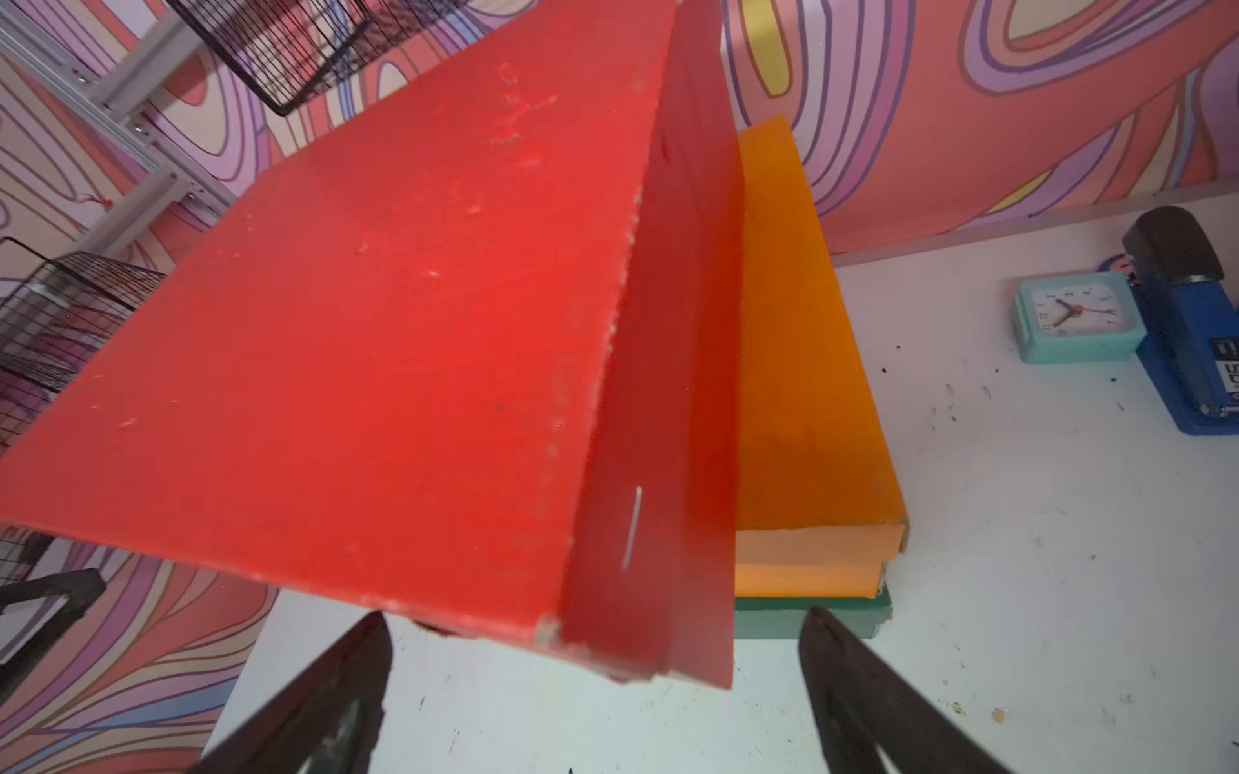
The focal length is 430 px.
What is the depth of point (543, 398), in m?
0.07
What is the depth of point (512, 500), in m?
0.07
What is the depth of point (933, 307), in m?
0.43
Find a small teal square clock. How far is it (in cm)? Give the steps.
Location: (1077, 315)
Edge pixels: (1075, 275), (1083, 362)
Apparent size = sqrt((1083 - 1075)^2 + (362 - 275)^2) = 87 px
Actual size: about 7.0 cm
Distance = focal length * actual size / apparent size = 430 * 7.0 / 87 = 34.6 cm
